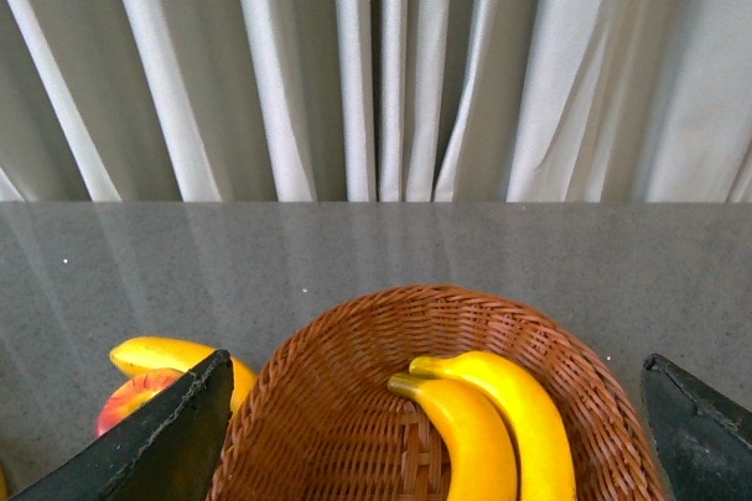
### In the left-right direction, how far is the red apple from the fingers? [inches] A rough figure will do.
left: 7

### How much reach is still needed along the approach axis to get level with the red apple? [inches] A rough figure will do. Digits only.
7

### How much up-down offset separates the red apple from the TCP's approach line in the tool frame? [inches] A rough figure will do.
down: 7

